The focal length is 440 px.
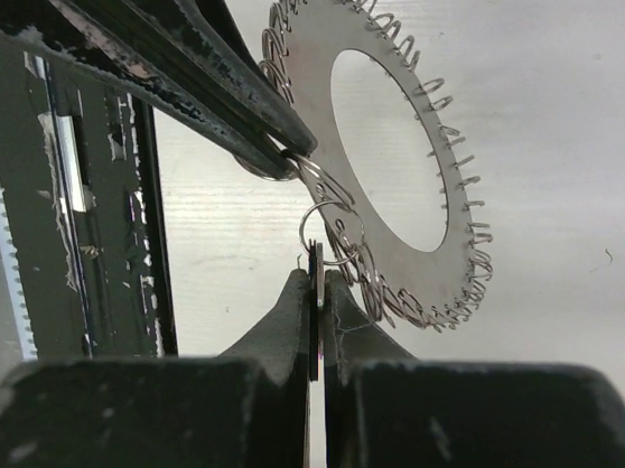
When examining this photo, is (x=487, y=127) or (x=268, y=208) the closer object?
(x=487, y=127)

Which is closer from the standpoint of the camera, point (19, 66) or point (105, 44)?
point (105, 44)

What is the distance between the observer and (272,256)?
0.316 metres

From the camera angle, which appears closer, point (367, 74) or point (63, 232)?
point (367, 74)

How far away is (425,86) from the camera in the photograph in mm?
268

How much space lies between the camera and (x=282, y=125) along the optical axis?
3.81 inches

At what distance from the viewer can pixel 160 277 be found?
13.20 inches

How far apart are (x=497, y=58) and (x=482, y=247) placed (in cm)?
11.9

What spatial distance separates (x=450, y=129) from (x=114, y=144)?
9.07 inches

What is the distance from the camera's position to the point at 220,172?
30.5 centimetres

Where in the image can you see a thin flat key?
(319,251)

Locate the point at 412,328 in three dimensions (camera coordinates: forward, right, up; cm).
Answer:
(31.2, 7.2, -6.8)

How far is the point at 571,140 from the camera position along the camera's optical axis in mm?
262

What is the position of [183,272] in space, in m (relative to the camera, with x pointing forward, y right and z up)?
(0.332, -0.097, -0.029)

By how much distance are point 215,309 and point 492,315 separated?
0.202 m

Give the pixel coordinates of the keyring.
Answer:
[304,58]

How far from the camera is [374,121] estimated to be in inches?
10.97

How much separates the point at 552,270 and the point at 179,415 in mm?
305

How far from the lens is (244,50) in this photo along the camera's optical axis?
4.29 inches
